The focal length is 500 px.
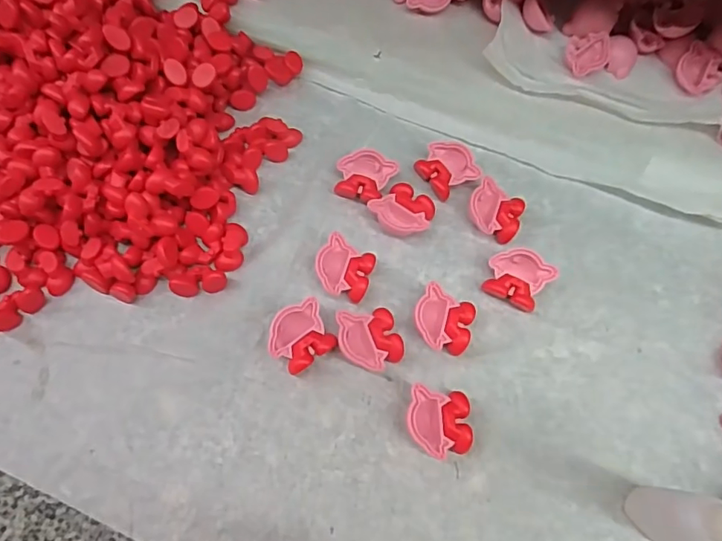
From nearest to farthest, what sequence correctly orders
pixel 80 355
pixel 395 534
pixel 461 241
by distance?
pixel 395 534 → pixel 80 355 → pixel 461 241

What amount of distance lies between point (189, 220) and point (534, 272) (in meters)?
0.21

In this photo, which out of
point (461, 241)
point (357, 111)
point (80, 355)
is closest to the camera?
point (80, 355)

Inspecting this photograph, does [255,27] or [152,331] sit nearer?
[152,331]

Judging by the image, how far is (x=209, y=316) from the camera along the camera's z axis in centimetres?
29.2

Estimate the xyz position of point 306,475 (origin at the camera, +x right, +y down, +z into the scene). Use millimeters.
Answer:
(-29, 107, 262)

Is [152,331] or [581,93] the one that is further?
[581,93]

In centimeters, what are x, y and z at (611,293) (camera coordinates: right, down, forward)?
(15.3, 1.4, 31.2)

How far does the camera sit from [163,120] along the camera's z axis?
0.29m

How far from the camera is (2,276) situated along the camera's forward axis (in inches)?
11.38

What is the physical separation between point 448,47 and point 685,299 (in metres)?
0.23

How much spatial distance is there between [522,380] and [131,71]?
295mm

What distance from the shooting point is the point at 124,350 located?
0.28 metres

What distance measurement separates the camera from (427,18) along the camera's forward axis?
36.9 cm

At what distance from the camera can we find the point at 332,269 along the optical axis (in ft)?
0.96

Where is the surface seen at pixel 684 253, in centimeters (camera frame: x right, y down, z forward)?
(20.6, -1.1, 32.6)

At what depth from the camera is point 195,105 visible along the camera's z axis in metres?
0.31

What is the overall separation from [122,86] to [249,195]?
0.320ft

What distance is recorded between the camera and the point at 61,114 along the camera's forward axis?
0.936ft

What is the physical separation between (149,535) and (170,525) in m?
0.01

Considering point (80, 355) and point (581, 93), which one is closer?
point (80, 355)

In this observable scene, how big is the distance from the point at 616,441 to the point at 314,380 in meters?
0.17

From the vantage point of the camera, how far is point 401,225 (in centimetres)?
31.1
